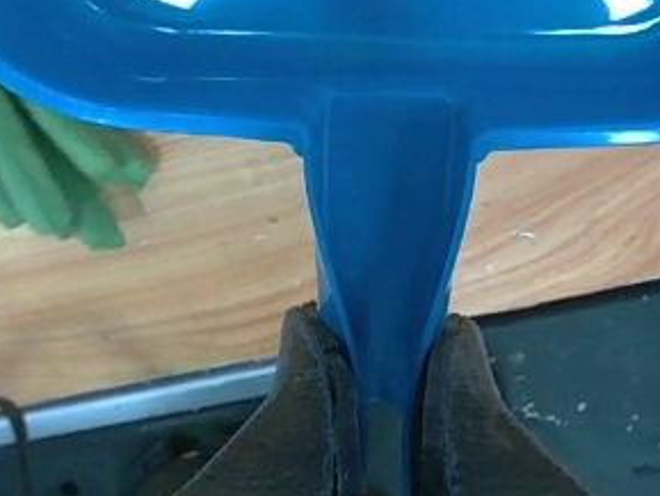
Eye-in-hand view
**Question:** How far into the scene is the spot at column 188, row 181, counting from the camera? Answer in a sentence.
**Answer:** From where the picture was taken, the spot at column 188, row 181 is about 29.5 centimetres away.

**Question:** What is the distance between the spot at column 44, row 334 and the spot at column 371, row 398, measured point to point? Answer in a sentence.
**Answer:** Taking depth into account, the spot at column 44, row 334 and the spot at column 371, row 398 are 24.1 centimetres apart.

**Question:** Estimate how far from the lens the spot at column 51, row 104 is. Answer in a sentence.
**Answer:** The camera depth at the spot at column 51, row 104 is 12.2 centimetres.

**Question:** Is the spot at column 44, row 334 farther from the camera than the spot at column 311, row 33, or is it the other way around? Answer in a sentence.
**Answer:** Given the spot at column 44, row 334 and the spot at column 311, row 33, the farther one from the lens is the spot at column 44, row 334.

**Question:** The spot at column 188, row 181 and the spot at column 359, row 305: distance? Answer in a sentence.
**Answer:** The distance separating the spot at column 188, row 181 and the spot at column 359, row 305 is roughly 17.7 centimetres.

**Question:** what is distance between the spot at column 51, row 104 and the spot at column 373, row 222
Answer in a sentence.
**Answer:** The direct distance between the spot at column 51, row 104 and the spot at column 373, row 222 works out to 4.2 centimetres.

